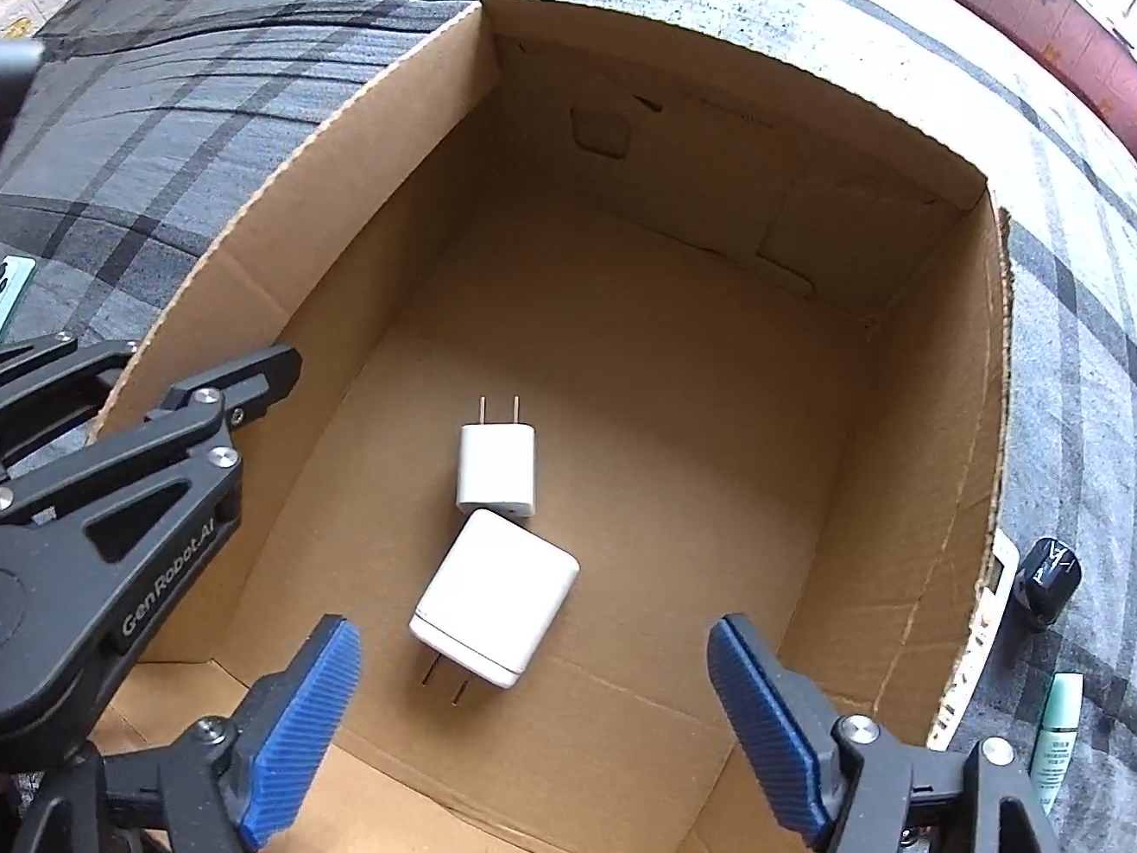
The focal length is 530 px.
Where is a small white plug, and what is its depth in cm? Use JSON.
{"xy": [496, 469], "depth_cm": 18.6}
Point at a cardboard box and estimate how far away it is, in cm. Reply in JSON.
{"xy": [736, 290], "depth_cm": 22.8}
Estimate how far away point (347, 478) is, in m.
0.212
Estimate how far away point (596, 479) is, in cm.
20.9
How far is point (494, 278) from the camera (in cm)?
23.2
